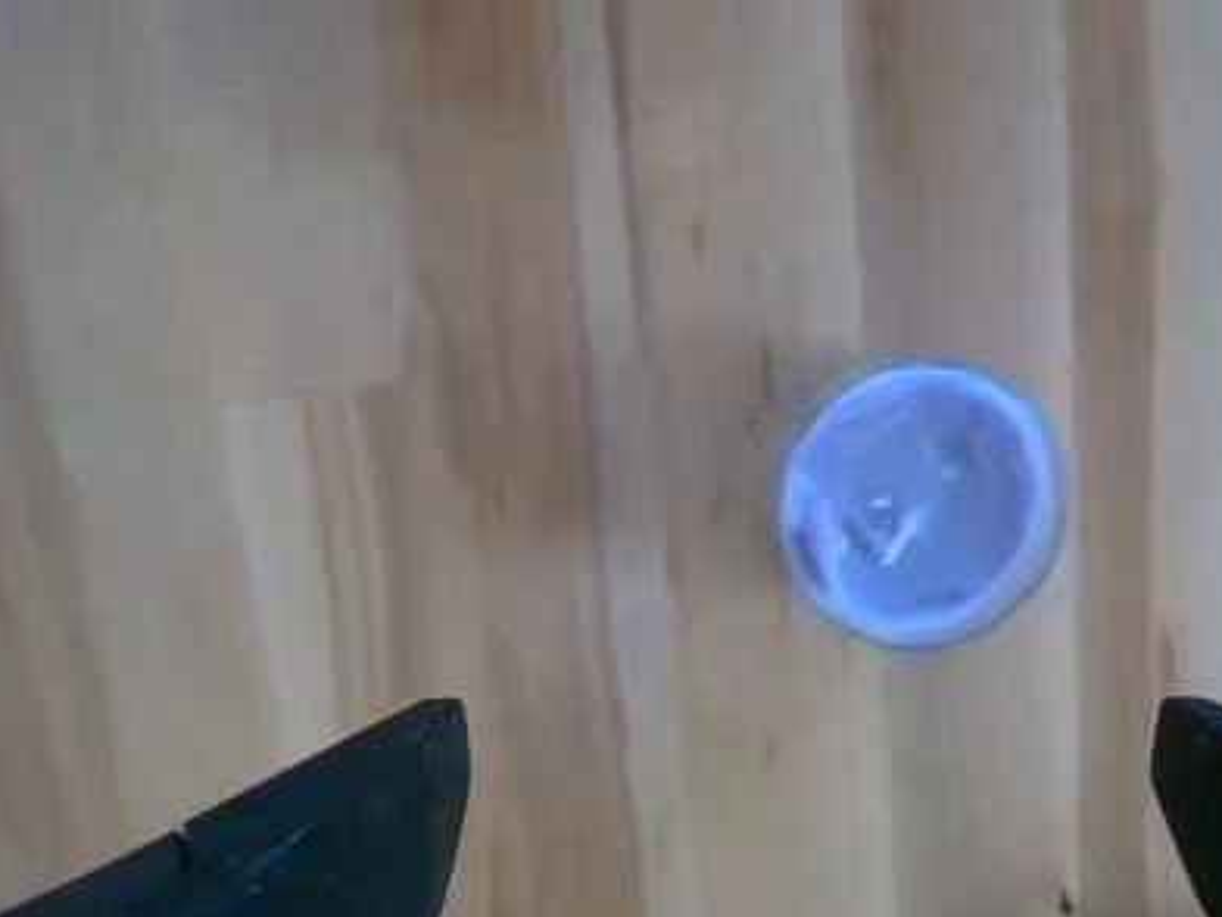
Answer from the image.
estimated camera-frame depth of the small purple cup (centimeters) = 18.5
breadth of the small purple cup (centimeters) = 5.2
